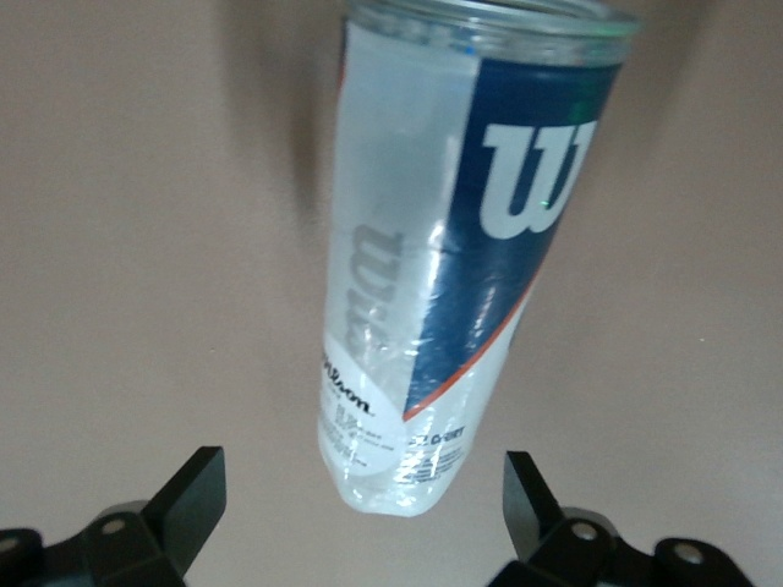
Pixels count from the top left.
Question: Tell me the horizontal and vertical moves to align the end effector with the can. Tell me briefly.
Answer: Approximately 2.7 cm to the right and 11.1 cm up.

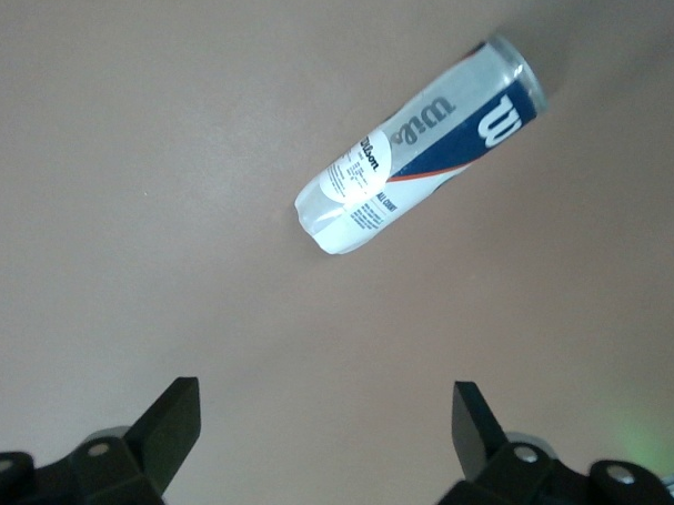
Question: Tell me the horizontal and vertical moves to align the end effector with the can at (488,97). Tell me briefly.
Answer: Approximately 10.9 cm to the right and 15.7 cm up.

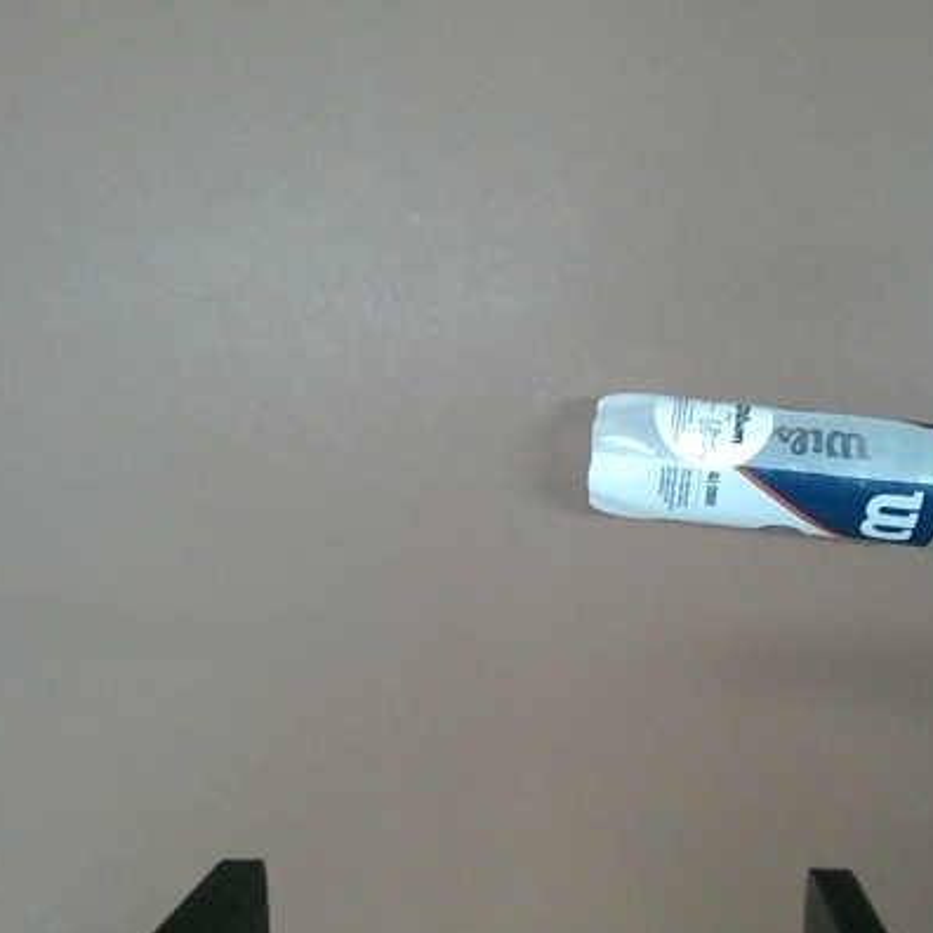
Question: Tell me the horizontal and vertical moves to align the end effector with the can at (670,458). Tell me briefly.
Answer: Approximately 5.2 cm to the right and 9.7 cm up.

